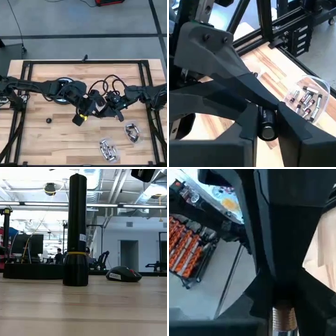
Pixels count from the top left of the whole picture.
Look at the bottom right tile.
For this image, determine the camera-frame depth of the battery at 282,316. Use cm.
About 9.7 centimetres from the camera.
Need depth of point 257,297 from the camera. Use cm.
Around 7.2 centimetres.
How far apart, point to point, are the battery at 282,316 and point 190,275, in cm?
389.1 centimetres
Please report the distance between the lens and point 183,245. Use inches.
I'd say 154.3 inches.
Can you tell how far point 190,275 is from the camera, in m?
3.800 metres or so.
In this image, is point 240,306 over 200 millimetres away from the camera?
No
